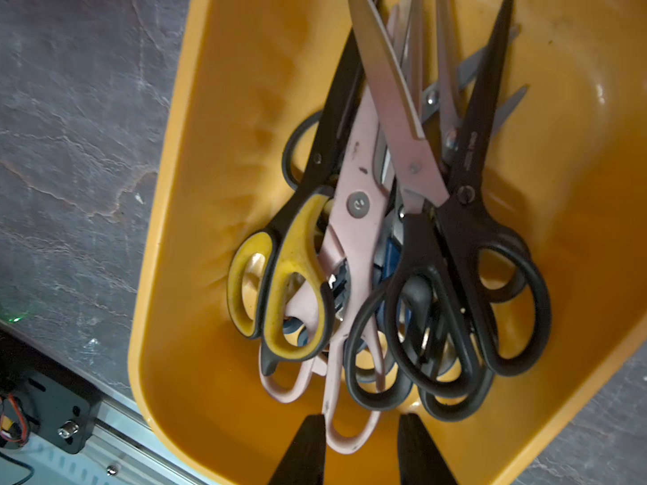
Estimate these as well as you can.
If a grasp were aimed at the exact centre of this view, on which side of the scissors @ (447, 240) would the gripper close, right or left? Left.
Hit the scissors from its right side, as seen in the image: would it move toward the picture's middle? Yes.
